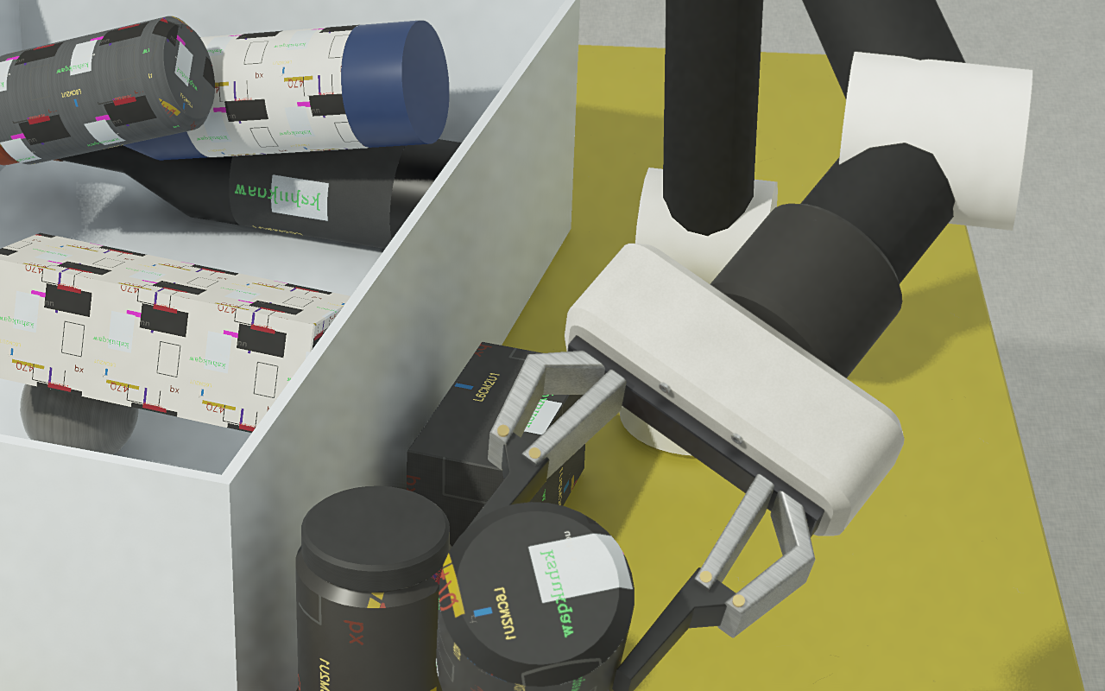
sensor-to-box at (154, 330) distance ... 1.31 m.
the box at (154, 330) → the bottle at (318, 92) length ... 0.27 m.
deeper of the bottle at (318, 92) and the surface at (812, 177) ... The surface at (812, 177).
